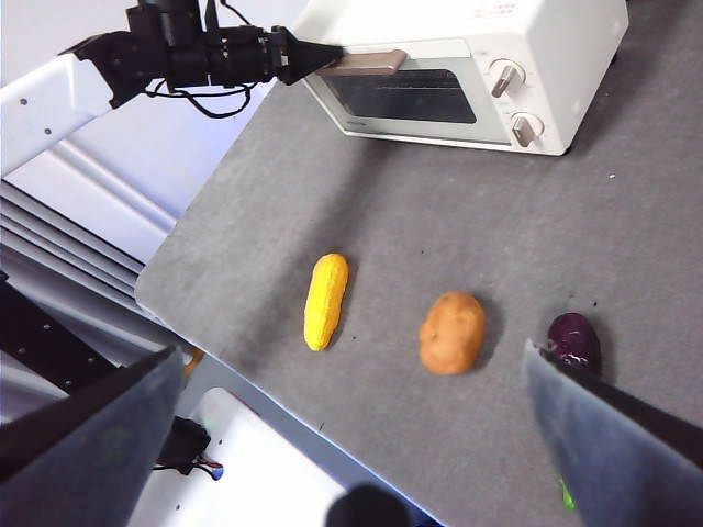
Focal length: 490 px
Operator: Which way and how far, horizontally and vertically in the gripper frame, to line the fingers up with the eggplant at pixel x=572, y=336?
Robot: 7.6 in right, then 6.0 in down
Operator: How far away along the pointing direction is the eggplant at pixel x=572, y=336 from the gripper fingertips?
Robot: about 11.0 in
